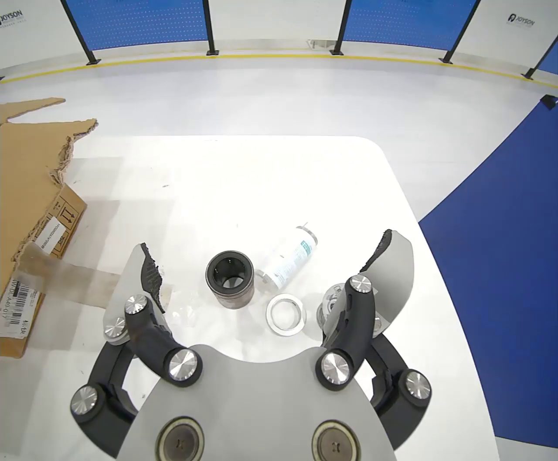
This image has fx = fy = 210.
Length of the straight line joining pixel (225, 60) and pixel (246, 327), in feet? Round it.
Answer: 9
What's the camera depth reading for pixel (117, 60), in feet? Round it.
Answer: 7
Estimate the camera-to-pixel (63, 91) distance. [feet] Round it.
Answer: 6
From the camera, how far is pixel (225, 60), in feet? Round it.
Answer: 7
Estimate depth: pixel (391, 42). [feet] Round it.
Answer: 7
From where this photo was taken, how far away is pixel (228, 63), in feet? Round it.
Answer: 7
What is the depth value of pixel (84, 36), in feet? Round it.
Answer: 7
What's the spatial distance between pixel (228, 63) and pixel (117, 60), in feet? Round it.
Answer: 4
